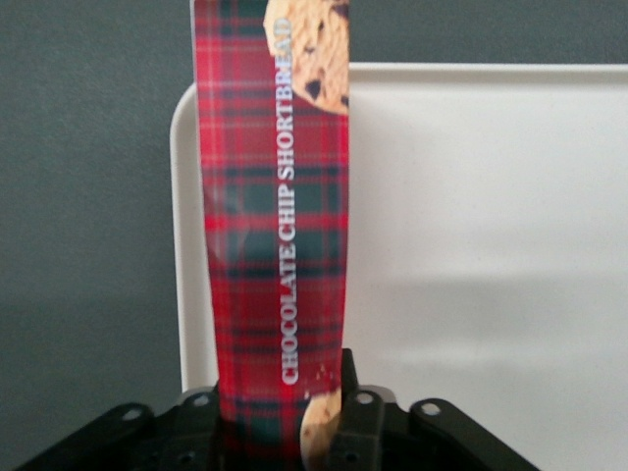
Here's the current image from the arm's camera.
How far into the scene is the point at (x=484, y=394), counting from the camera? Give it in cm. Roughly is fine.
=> 20 centimetres
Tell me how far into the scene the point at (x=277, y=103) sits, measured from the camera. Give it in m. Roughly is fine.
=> 0.10 metres
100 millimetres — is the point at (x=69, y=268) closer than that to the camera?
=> no
